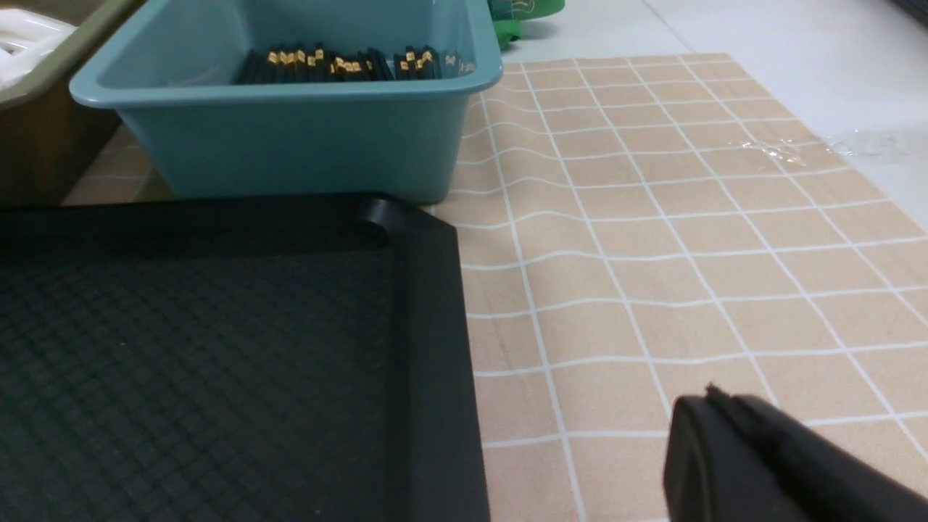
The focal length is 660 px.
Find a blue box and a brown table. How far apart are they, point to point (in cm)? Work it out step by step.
Blue box: at (289, 146), depth ~ 37.0 cm
Brown table: at (653, 253), depth ~ 37.8 cm
Difference across the image ~ 21.5 cm
Depth difference = 37.8 - 37.0 = 0.8 cm
Total distance = sqrt(difference across the image**2 + depth difference**2) = sqrt(21.5**2 + 0.8**2) = 21.5 cm
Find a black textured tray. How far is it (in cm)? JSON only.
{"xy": [180, 349], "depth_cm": 31.5}
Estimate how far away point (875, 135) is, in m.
0.49
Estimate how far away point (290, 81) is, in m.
0.54
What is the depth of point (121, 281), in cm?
35.4
